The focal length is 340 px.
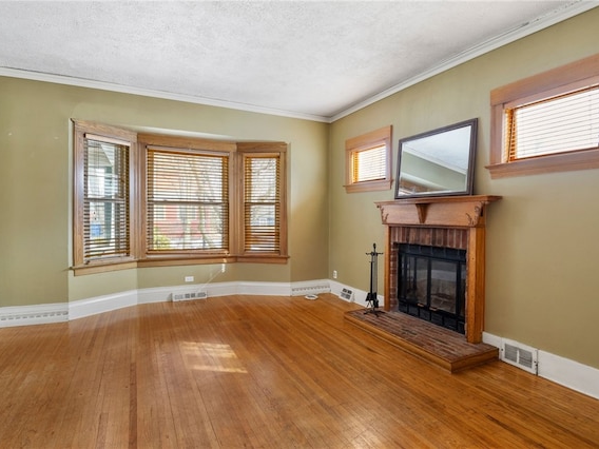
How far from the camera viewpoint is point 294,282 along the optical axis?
5564 mm

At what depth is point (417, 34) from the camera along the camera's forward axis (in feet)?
9.96

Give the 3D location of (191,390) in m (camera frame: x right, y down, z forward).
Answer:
(-0.81, 1.25, 2.58)

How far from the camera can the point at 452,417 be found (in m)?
2.16

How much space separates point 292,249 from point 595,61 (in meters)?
4.22

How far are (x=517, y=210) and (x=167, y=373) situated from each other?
333cm

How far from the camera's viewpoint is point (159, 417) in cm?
223

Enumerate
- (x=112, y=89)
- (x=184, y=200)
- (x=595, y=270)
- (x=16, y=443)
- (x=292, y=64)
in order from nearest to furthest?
(x=16, y=443)
(x=595, y=270)
(x=292, y=64)
(x=112, y=89)
(x=184, y=200)

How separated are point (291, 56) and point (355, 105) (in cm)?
179

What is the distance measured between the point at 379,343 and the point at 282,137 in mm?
3505

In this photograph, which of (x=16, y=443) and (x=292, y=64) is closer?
(x=16, y=443)

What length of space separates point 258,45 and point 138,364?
3.16m

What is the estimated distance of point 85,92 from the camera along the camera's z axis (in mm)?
4367

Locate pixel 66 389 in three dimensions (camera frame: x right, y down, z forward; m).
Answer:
(-1.76, 1.25, 2.63)

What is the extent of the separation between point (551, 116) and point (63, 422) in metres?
4.19

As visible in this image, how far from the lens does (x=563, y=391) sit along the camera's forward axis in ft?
8.07

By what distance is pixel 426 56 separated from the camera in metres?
3.46

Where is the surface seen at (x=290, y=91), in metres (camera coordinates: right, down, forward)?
(-0.11, -1.80, 4.54)

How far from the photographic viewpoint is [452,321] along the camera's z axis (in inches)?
135

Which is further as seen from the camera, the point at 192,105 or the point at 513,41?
the point at 192,105

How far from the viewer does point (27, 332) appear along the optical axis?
153 inches

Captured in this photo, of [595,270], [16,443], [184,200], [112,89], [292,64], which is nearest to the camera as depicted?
[16,443]

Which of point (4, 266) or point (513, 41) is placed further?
point (4, 266)
